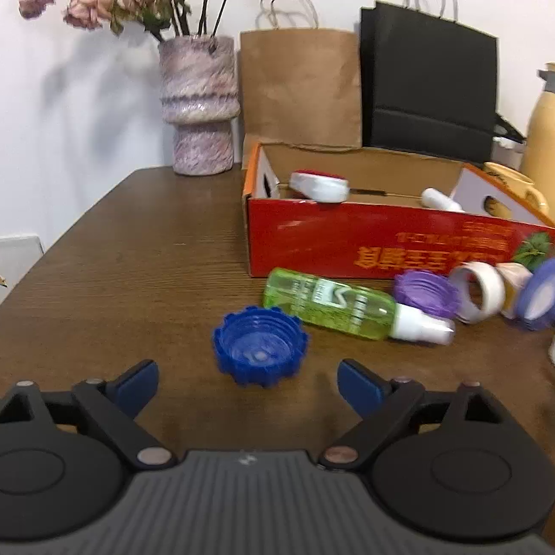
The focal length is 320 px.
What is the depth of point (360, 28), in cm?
40.5
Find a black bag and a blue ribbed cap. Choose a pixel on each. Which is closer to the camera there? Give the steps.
Black bag: pixel (430, 72), depth: about 37.8 cm
Blue ribbed cap: pixel (259, 346), depth: about 18.6 cm
Comparison: 18.6 < 37.8
Closer to the camera: blue ribbed cap
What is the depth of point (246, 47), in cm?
44.8
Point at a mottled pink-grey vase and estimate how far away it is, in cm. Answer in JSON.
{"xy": [200, 91], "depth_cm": 42.0}
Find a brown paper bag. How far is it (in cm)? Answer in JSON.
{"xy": [299, 76], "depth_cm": 45.0}
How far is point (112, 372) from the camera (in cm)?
18.6
